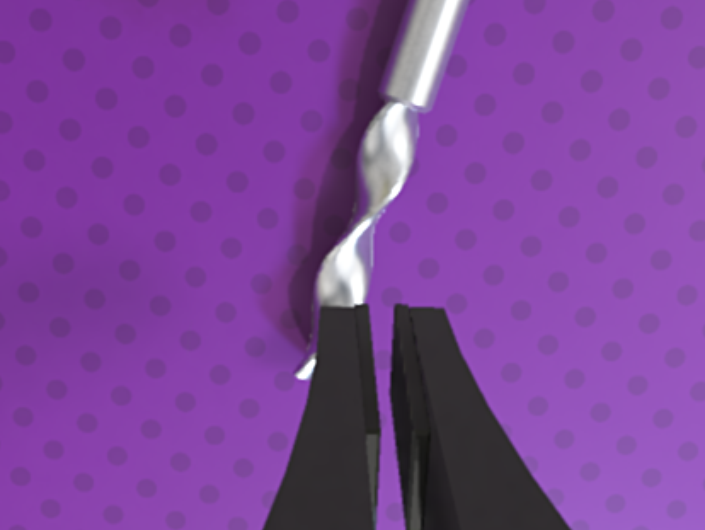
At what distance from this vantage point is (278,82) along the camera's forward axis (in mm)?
182

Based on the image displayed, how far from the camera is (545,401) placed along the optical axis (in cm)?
19.7

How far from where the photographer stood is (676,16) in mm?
184

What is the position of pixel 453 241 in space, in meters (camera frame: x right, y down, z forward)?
(0.021, -0.005, 0.190)

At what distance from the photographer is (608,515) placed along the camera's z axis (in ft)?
0.67

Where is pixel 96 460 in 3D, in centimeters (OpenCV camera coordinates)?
(-5.6, 4.3, 19.5)

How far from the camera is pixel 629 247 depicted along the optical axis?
192 millimetres

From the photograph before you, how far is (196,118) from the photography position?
183 millimetres

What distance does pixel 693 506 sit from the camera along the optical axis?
8.02 inches

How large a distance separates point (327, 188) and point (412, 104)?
0.083ft

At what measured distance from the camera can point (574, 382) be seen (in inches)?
7.76

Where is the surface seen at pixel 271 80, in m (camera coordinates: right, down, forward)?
(-0.016, -0.037, 0.182)

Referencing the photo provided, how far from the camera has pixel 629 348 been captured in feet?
0.64
